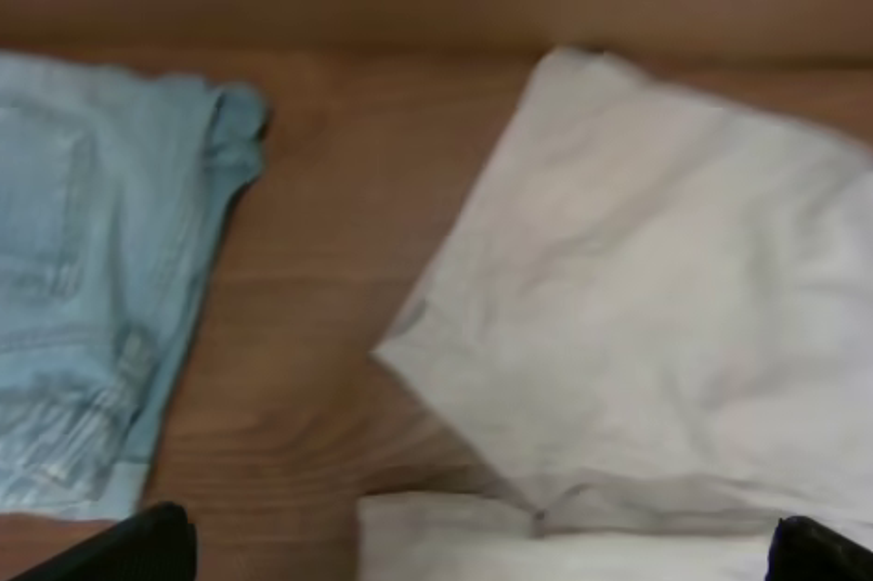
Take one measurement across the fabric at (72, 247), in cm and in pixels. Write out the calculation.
Physical size ~ 27.2 cm
Edge pixels: (65, 515), (78, 67)
Size in the image = sqrt((78 - 65)**2 + (515 - 67)**2) = 448 px
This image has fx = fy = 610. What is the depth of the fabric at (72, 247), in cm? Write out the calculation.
Distance = focal length * physical size / size in the image = 610 * 27.2 / 448 = 37.0 cm
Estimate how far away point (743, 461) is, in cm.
39.9
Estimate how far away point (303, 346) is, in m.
0.40
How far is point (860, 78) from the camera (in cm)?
44.0
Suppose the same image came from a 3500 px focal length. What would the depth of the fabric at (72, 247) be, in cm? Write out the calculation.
Distance = focal length * physical size / size in the image = 3500 * 27.2 / 448 = 212.5 cm
